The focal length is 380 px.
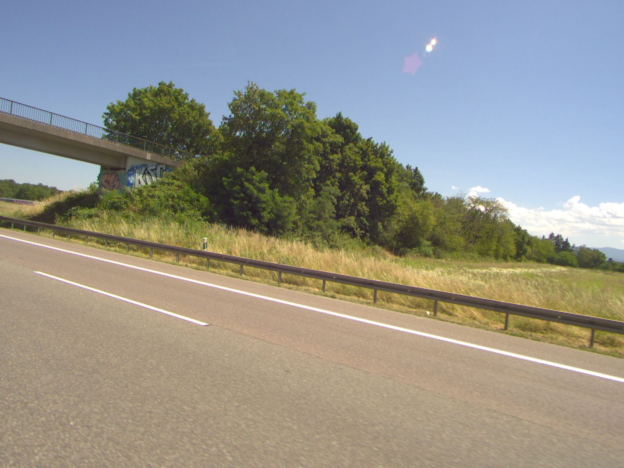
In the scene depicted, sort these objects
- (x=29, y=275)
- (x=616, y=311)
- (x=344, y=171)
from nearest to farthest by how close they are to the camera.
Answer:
1. (x=29, y=275)
2. (x=616, y=311)
3. (x=344, y=171)

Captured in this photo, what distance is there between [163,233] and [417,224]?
35.9m

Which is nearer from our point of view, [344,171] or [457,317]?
[457,317]

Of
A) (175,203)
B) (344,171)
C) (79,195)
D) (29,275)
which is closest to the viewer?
(29,275)

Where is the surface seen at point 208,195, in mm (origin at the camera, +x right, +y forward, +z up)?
(-8724, 32464, 3088)

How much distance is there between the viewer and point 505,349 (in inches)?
315

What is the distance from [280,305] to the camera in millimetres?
9627

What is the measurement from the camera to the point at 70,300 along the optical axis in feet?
22.5

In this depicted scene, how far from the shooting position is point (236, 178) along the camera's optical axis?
1277 inches

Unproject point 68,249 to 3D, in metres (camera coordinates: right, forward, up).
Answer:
(-11.00, 17.23, -0.68)

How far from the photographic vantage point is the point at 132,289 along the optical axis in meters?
8.93

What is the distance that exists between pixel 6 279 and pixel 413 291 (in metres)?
10.5

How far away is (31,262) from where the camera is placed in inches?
441

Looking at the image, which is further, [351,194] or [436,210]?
[436,210]

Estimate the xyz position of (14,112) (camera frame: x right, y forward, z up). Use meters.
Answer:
(-20.60, 26.63, 8.10)

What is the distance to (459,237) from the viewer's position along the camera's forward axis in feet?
218

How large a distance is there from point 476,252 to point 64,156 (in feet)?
229

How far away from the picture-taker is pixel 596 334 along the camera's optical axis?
9900 millimetres

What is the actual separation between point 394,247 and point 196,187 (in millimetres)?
28077

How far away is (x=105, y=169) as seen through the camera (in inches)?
1444

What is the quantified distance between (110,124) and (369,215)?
99.3 feet

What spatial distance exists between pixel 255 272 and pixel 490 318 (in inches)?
395

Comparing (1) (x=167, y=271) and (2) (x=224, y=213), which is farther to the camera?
(2) (x=224, y=213)
